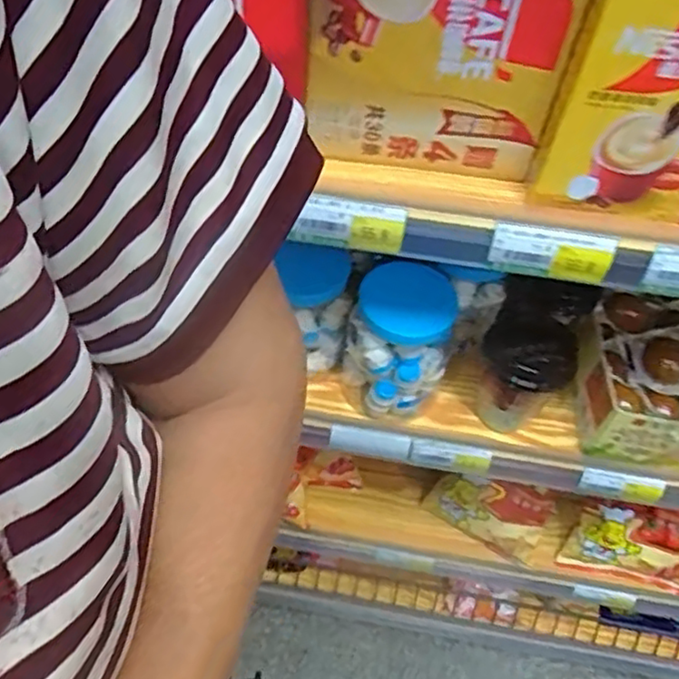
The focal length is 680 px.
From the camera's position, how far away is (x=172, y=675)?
0.853ft

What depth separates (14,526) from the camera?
0.181 metres

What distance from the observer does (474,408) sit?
715 mm

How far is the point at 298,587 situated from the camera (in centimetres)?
115.4

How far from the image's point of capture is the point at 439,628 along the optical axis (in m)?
1.149

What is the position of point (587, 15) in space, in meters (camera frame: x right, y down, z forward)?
(0.137, -0.179, 0.373)

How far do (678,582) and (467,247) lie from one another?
68.0cm

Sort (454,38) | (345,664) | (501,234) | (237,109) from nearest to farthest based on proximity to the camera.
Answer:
(237,109) < (454,38) < (501,234) < (345,664)

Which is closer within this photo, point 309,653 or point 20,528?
point 20,528

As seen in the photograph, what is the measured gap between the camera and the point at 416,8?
0.385 m

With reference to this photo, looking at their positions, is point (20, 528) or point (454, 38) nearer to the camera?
point (20, 528)

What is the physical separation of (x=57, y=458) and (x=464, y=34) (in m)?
0.340

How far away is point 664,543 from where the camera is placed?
88.7 centimetres

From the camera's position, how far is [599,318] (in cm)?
69.7

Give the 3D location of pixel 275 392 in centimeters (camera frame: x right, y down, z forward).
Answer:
(-2.8, 2.3, 29.3)

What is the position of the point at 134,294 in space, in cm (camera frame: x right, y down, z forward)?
(-6.7, -1.5, 21.6)

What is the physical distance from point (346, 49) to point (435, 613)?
0.978 m

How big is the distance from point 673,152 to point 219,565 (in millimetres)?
349

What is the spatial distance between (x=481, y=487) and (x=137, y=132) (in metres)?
0.785

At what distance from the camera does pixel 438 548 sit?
938mm

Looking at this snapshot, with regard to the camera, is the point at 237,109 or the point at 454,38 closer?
the point at 237,109

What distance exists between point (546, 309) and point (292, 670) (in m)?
0.830

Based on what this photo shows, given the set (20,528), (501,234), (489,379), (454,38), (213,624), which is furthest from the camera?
(489,379)
